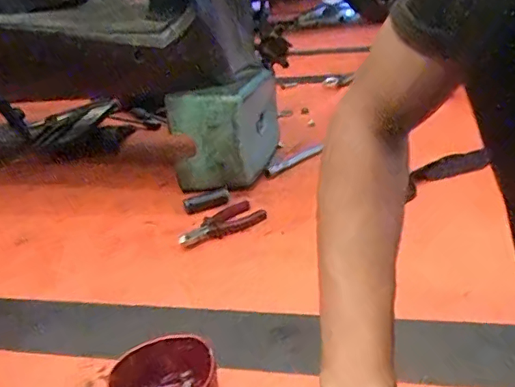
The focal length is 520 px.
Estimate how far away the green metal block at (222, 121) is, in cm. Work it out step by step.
Edges: (245, 68), (245, 187)
True span across the view ≈ 23.5 cm
Apparent span = 187 − 68 = 119 px
Distance = focal length × true span ÷ apparent span = 520 × 23.5 ÷ 119 = 102.7 cm
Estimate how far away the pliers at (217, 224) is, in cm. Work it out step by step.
Edges: (179, 244), (262, 209)
True span across the view ≈ 14.9 cm
Apparent span = √((262 − 179)² + (244 − 209)²) = 90 px
Distance = focal length × true span ÷ apparent span = 520 × 14.9 ÷ 90 = 86.1 cm
